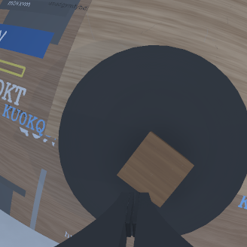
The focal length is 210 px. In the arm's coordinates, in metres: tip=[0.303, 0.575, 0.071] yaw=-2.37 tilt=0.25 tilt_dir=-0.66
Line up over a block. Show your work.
Block: at (155, 169)
Going straight down, the gripper lands at: (147, 164)
Error right in the picture: about 0.008 m
Error up in the picture: about -0.005 m
Picture right, in the arm's axes = (cos(yaw), sin(yaw)) = (cos(-2.37), sin(-2.37)) = (-0.717, -0.697)
Picture up, in the arm's axes = (-sin(yaw), cos(yaw)) = (0.697, -0.717)
Move = error right * picture right + error up * picture up = 0.008 * (-0.717, -0.697) + (-0.005) * (0.697, -0.717) = (-0.009, -0.002) m
New position = tip + move = (0.303, 0.575) + (-0.009, -0.002) = (0.294, 0.573) m
Distance to move = sqrt((-0.009)^2 + (-0.002)^2) = 0.009 m
Lined up before the move (within 0.02 m)? 0.009 < 0.02, so yes
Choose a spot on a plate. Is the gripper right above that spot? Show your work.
Plate: at (166, 109)
Going straight down, the gripper lands at: (147, 164)
Error right in the picture: about 0.022 m
Error up in the picture: about 0.062 m
Picture right, in the arm's axes = (cos(yaw), sin(yaw)) = (cos(-2.37), sin(-2.37)) = (-0.717, -0.697)
Picture up, in the arm's axes = (-sin(yaw), cos(yaw)) = (0.697, -0.717)
Move = error right * picture right + error up * picture up = 0.022 * (-0.717, -0.697) + 0.062 * (0.697, -0.717) = (0.027, -0.060) m
New position = tip + move = (0.303, 0.575) + (0.027, -0.060) = (0.330, 0.515) m
Distance to move = sqrt(0.027^2 + (-0.060)^2) = 0.066 m
Lined up (within 0.02 m)? 0.066 >= 0.02, so no
